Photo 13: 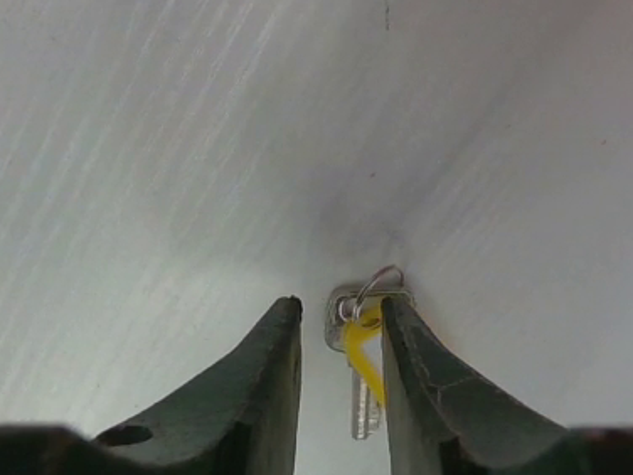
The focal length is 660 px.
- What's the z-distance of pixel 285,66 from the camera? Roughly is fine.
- 14 cm
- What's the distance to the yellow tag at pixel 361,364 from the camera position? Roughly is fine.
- 17 cm
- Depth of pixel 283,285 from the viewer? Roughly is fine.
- 16 cm
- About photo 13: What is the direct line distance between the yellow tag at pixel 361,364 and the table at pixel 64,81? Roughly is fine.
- 10 cm
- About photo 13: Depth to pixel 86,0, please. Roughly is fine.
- 13 cm
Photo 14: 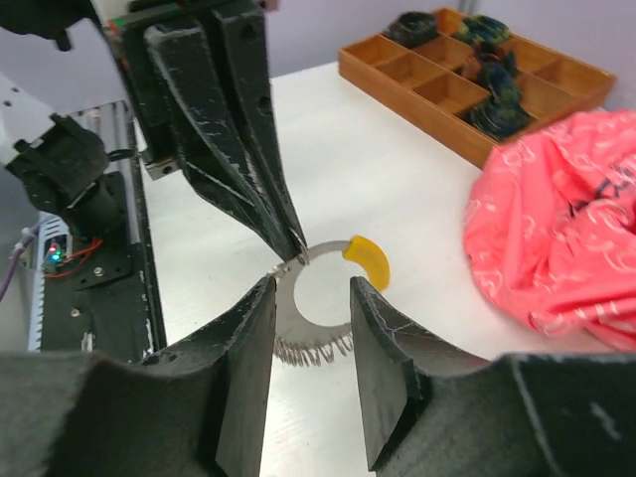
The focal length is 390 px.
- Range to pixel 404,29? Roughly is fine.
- 65 cm
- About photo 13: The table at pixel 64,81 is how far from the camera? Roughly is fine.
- 13 cm
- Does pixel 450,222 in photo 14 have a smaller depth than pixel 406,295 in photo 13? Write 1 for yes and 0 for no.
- 0
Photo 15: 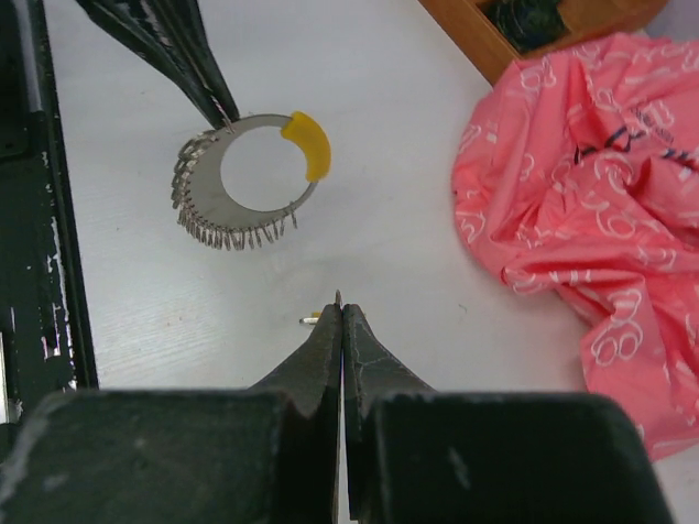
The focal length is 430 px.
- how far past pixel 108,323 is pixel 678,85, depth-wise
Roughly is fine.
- 11 cm
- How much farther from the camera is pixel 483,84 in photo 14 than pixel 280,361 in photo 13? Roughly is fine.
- 46 cm
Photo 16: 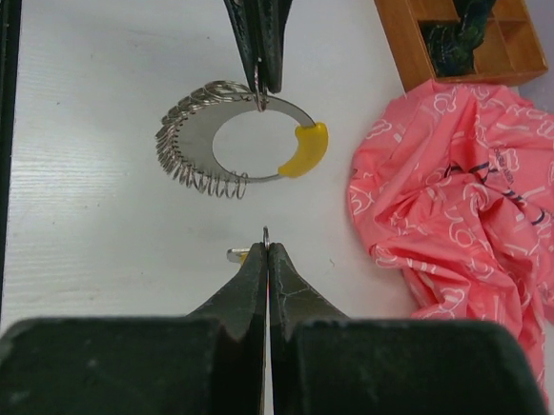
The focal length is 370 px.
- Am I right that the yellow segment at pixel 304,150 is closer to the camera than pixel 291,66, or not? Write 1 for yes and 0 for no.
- 1
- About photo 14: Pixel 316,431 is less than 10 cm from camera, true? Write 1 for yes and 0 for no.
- 0
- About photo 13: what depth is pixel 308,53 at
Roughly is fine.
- 14 cm
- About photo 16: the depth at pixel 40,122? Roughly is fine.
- 32 cm
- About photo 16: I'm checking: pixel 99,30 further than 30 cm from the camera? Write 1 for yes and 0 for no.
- 1
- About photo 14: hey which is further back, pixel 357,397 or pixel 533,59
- Pixel 533,59
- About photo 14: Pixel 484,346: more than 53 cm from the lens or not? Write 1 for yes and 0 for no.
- 0
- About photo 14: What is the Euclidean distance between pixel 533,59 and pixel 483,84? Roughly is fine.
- 15 cm
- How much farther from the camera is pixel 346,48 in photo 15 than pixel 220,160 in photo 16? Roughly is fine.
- 9 cm
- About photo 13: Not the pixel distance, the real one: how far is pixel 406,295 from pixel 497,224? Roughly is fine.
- 3 cm
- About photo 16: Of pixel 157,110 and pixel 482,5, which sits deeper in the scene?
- Pixel 482,5
